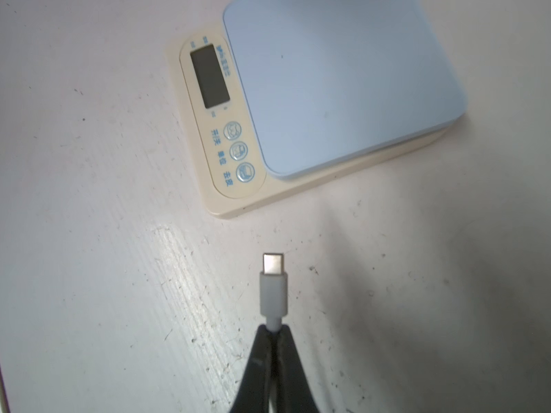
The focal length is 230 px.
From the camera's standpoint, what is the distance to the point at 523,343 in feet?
0.481

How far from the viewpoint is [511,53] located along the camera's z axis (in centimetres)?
18.0

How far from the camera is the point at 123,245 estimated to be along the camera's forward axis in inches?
6.73

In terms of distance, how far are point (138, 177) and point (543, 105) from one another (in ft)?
1.005

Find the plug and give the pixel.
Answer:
(274, 283)

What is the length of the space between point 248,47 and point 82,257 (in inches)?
7.30

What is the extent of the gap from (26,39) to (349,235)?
328mm

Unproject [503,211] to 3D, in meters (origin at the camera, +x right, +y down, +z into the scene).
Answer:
(0.155, 0.003, 0.160)

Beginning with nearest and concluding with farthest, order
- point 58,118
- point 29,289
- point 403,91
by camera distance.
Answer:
point 403,91 → point 29,289 → point 58,118

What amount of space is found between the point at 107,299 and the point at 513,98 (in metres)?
0.327

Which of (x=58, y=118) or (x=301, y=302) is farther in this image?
(x=58, y=118)

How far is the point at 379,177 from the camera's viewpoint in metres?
0.169

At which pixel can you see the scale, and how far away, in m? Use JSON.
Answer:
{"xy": [332, 90], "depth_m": 0.145}

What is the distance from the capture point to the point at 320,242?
163mm

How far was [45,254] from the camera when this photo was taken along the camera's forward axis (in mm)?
173

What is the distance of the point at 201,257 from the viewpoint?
0.166m

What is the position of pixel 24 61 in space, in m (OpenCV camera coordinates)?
(-0.227, -0.123, 0.204)

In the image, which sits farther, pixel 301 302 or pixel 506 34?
pixel 506 34

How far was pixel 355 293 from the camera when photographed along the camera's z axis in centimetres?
15.7
